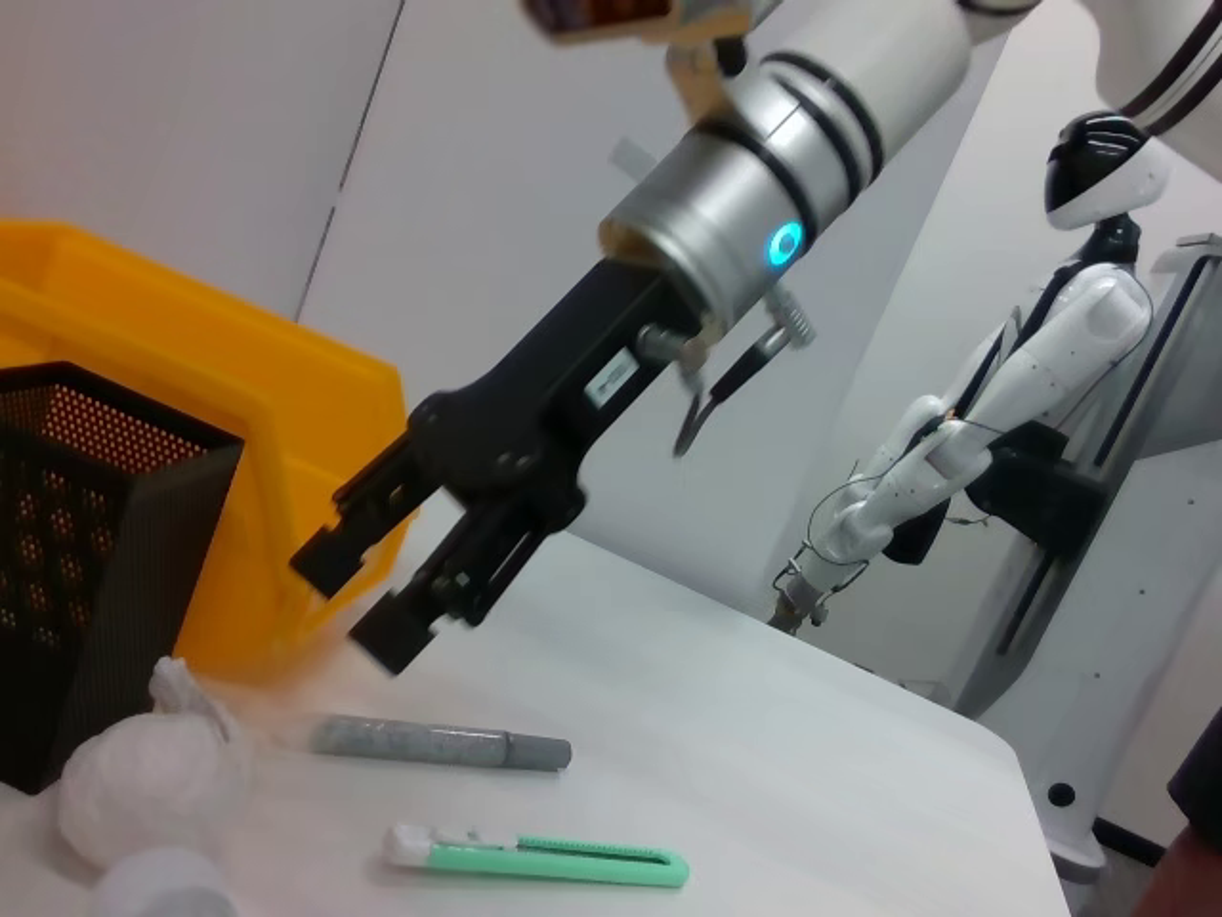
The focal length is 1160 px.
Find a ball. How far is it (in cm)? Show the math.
Position in the image: (140, 788)
Endpoints: (103, 732), (216, 838)
Size in pixels = √((216 - 103)² + (838 - 732)²) = 155 px
Physical size ≈ 4.8 cm
Distance from the camera = focal length · physical size / size in pixels = 1160 · 4.8 / 155 = 35.9 cm
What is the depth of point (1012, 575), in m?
2.10
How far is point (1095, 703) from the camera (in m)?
1.99
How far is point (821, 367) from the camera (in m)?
0.82
